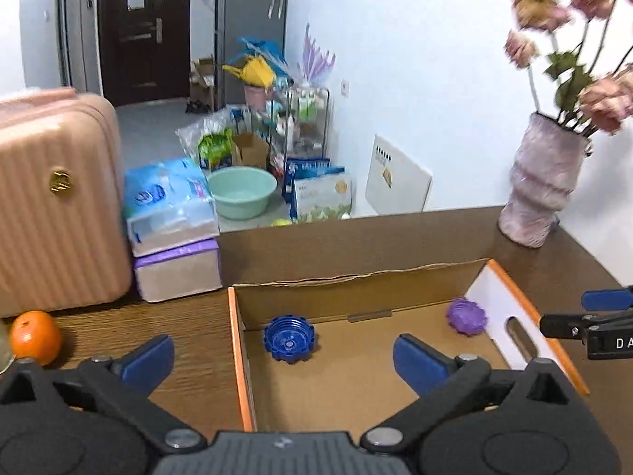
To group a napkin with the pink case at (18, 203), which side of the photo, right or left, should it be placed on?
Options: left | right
left
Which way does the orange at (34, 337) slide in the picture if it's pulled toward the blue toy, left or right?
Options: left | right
right
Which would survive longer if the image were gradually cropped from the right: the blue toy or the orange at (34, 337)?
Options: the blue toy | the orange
the orange
